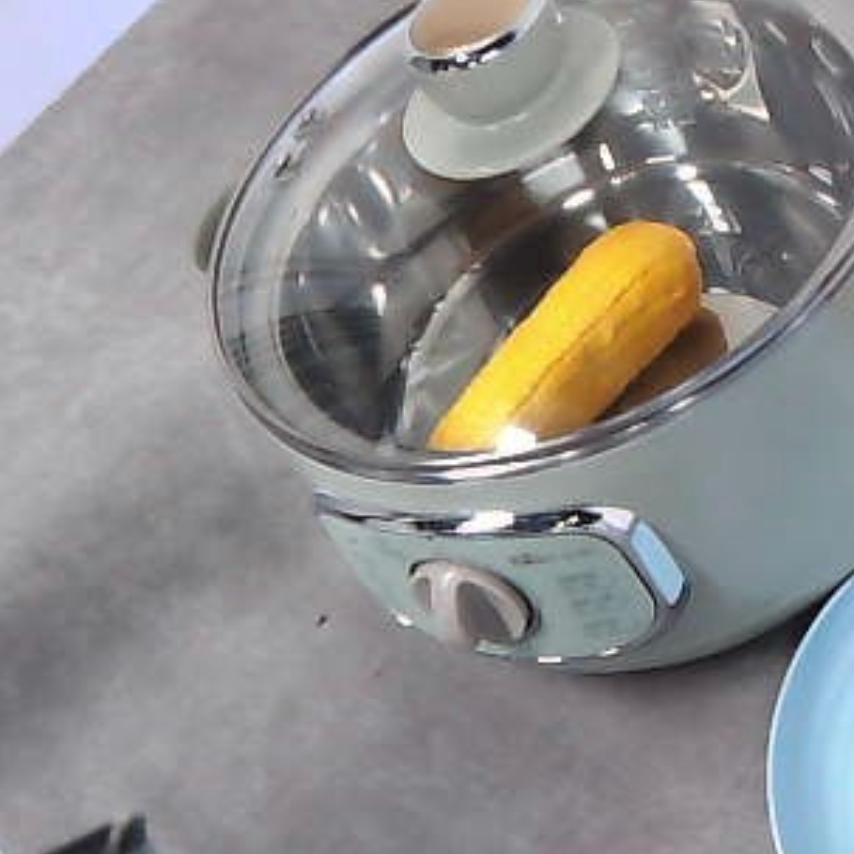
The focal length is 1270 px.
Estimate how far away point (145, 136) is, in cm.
77.2
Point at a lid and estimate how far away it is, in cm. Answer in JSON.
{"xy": [717, 85], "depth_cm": 46.1}
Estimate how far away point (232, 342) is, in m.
0.43
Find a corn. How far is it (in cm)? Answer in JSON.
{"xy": [629, 291], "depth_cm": 44.0}
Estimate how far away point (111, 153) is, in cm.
77.5
